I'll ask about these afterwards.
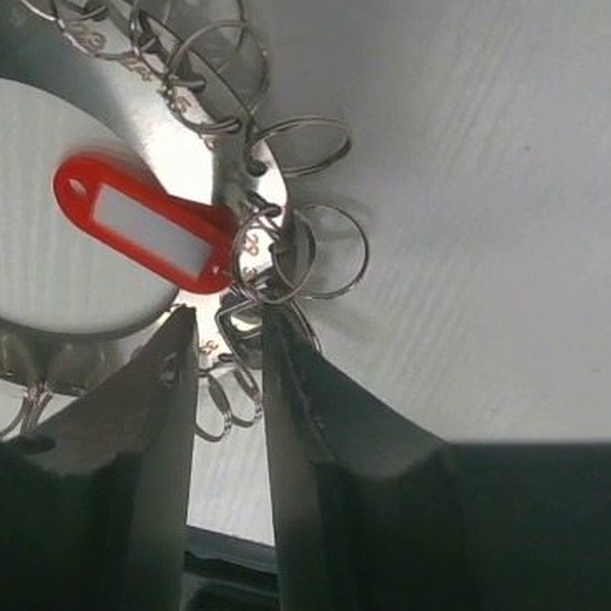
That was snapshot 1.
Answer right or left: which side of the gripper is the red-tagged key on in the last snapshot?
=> Left.
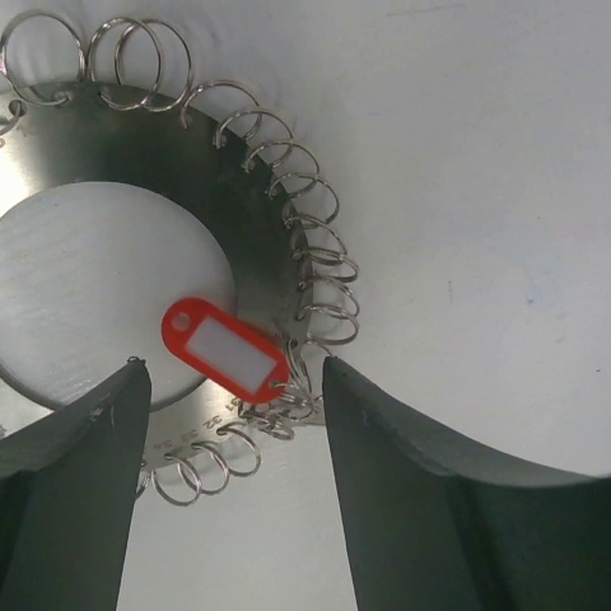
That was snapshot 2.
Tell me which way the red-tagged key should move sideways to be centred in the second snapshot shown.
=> Right.
